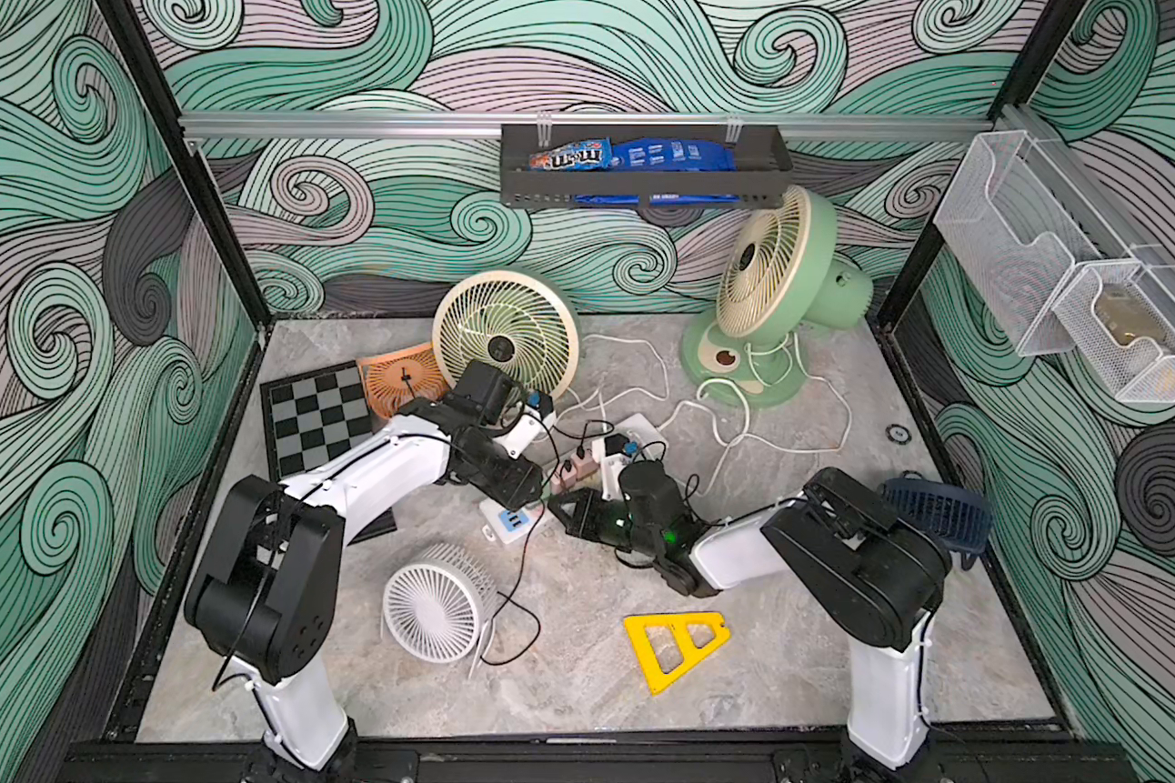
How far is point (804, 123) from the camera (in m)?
0.966
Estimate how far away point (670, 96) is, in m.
0.952
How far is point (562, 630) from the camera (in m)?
0.869
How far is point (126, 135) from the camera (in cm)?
89.4
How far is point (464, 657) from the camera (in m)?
0.786
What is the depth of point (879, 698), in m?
0.594
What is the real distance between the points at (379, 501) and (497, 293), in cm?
48.1
